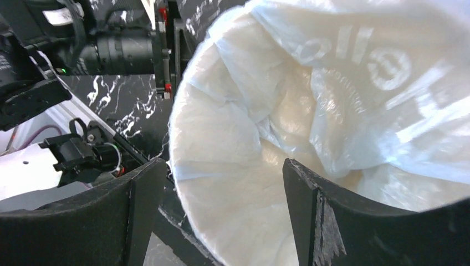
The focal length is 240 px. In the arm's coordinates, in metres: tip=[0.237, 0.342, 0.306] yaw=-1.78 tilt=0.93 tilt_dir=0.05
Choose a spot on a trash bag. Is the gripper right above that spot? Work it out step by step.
Trash bag: at (325, 81)
Spot straight below the gripper: (275, 149)
Error right in the image ≈ 0.065 m
Error up in the image ≈ 0.075 m
Image right, in the arm's axes = (cos(yaw), sin(yaw)) = (cos(-1.78), sin(-1.78)) = (-0.208, -0.978)
Image up, in the arm's axes = (-sin(yaw), cos(yaw)) = (0.978, -0.208)
Move = error right · image right + error up · image up = 0.065 · (-0.208, -0.978) + 0.075 · (0.978, -0.208) = (0.060, -0.079) m
New position = tip + move = (0.237, 0.342) + (0.060, -0.079) = (0.297, 0.263) m
Length of the move = √(0.060² + (-0.079)²) = 0.099 m
Lined up (within 0.02 m)? 0.099 ≥ 0.02, so no
